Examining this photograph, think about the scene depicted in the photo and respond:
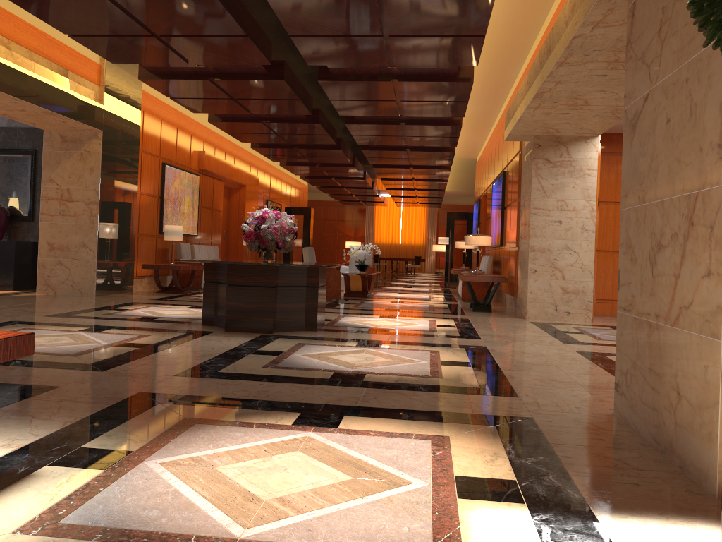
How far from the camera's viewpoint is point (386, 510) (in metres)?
2.14

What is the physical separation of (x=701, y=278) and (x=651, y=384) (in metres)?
0.77

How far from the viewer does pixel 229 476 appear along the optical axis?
240 cm

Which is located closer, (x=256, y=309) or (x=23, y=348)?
(x=23, y=348)

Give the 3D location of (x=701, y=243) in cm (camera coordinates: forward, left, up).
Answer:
(258, -141, 1)

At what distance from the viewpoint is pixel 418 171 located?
17705mm

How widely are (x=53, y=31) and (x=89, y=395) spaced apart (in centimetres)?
736

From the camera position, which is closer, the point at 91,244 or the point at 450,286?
the point at 91,244

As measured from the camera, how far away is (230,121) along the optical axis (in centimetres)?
1189

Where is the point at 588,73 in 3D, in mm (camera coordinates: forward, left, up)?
(6128, -2230, 1695)

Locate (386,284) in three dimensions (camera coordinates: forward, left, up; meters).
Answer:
(18.36, -0.74, -1.14)

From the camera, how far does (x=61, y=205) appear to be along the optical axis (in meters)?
10.4

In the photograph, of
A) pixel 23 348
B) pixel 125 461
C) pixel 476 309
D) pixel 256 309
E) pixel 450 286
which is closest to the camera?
pixel 23 348

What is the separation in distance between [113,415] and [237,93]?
725cm

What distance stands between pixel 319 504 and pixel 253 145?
1327cm

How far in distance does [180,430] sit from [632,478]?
202cm

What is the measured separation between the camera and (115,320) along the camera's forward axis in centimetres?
717

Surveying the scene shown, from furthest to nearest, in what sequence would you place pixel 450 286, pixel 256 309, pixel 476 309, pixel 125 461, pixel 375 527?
pixel 450 286 → pixel 476 309 → pixel 256 309 → pixel 125 461 → pixel 375 527

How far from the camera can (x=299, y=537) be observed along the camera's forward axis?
1915mm

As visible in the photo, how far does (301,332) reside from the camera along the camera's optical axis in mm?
6753

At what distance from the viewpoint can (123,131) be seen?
36.2ft

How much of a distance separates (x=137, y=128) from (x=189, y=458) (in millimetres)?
10058

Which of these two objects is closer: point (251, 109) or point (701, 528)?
point (701, 528)
